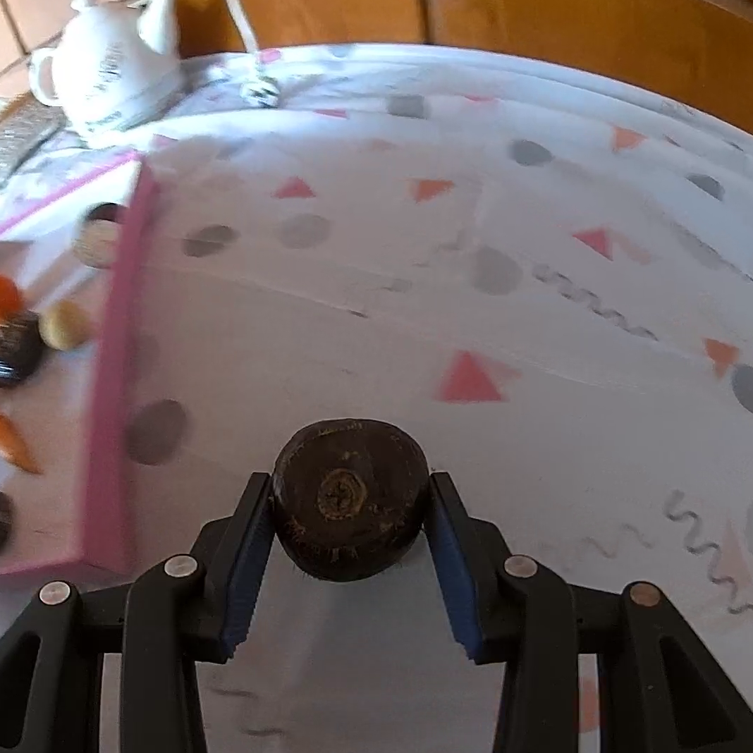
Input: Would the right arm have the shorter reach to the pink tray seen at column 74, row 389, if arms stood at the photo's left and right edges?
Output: No.
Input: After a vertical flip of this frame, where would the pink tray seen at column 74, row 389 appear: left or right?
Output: Left.
